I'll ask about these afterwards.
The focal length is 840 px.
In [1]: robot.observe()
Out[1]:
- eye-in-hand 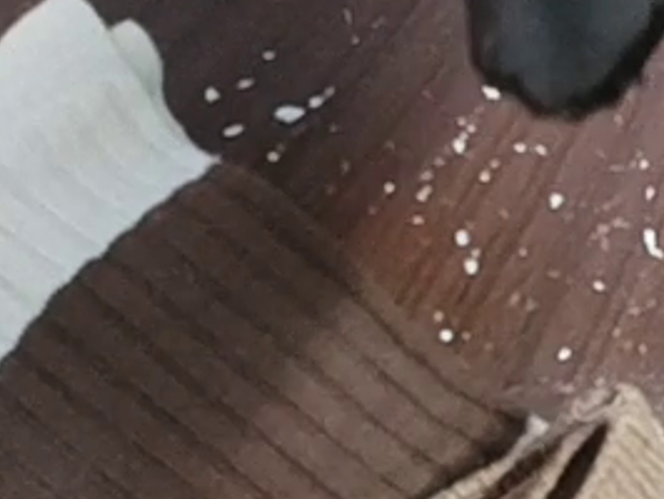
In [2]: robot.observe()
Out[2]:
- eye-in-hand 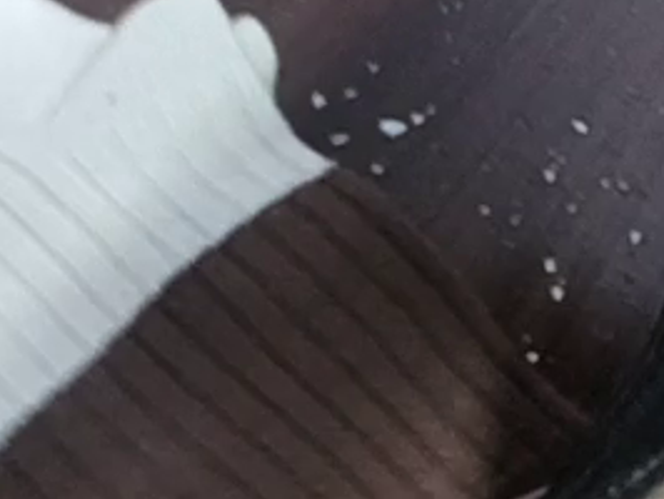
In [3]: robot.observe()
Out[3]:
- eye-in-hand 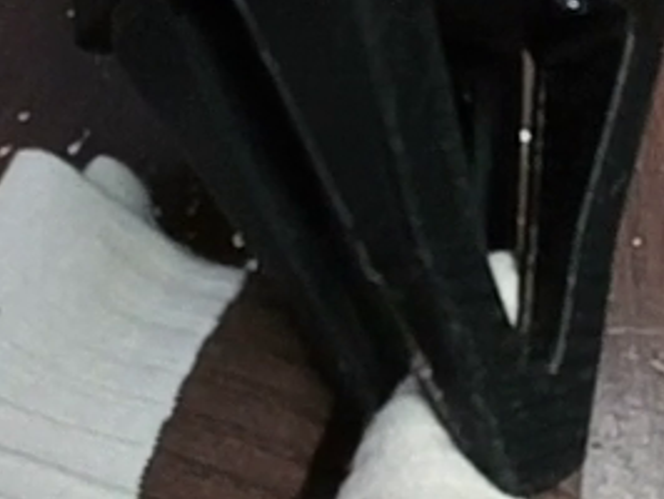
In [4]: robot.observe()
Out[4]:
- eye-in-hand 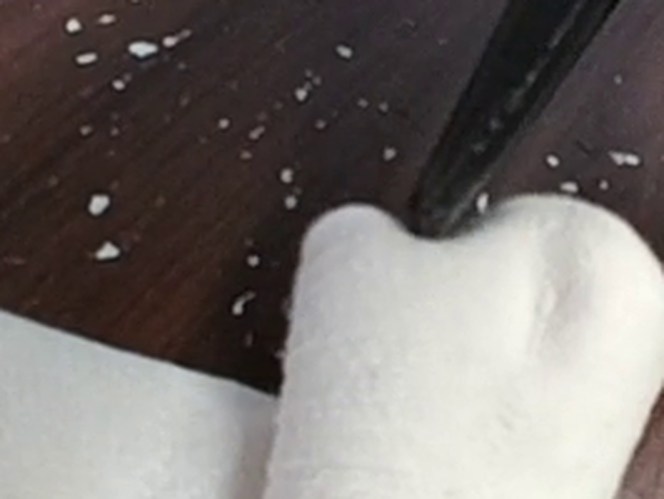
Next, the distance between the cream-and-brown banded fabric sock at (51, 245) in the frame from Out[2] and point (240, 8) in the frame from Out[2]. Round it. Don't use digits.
seven centimetres

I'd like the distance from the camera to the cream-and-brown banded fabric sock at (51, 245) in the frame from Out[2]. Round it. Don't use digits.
thirteen centimetres

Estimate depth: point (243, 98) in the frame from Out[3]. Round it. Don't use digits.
eleven centimetres

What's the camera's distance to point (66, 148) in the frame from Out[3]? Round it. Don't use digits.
sixteen centimetres

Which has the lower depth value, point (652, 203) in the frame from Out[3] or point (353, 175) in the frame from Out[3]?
point (353, 175) in the frame from Out[3]

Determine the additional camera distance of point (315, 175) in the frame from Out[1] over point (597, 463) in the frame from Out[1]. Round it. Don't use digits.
five centimetres

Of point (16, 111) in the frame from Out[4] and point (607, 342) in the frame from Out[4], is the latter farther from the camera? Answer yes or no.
no

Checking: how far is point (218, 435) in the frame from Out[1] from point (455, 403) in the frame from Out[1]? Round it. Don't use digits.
four centimetres

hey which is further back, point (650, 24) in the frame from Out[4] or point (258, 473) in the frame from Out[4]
point (650, 24) in the frame from Out[4]

